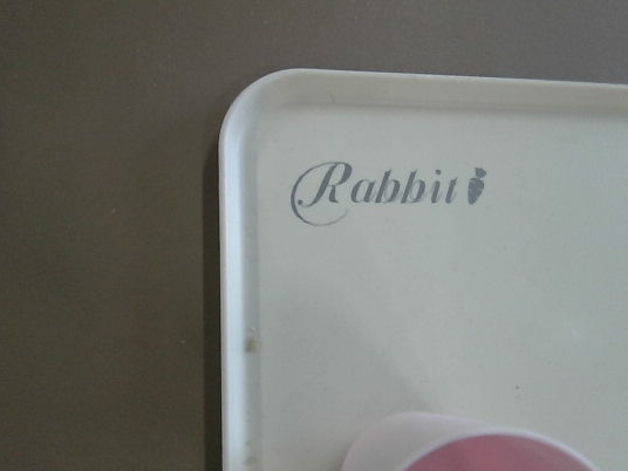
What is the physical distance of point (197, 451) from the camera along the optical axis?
0.664 feet

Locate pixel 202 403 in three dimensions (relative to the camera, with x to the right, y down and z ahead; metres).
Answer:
(-0.043, 0.064, 0.206)

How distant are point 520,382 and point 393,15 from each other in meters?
0.17

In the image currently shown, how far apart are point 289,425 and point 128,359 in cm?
6.7

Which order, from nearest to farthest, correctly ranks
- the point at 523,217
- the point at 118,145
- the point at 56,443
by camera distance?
the point at 56,443 → the point at 118,145 → the point at 523,217

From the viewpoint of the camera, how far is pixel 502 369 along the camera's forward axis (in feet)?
0.75

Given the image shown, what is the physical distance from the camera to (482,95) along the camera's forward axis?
9.78 inches

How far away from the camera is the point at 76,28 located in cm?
22.4

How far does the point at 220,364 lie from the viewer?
0.688ft

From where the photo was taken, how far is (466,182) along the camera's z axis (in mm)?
242

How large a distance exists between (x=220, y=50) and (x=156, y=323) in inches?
4.60

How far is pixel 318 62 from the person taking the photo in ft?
0.79

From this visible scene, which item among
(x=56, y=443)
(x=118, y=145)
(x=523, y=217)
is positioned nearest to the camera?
(x=56, y=443)

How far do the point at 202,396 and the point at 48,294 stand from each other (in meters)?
0.07

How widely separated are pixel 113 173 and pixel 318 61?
3.92 inches

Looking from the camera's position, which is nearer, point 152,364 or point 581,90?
point 152,364

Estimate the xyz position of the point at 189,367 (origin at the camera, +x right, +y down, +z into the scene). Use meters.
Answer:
(-0.048, 0.051, 0.208)

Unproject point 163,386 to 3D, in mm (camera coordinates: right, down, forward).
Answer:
(-57, 57, 205)

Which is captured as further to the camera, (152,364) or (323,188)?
(323,188)

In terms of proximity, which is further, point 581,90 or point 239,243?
point 581,90

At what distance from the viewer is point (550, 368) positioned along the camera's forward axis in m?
0.23

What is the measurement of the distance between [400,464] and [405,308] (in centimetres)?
6.6

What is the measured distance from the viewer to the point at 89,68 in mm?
222
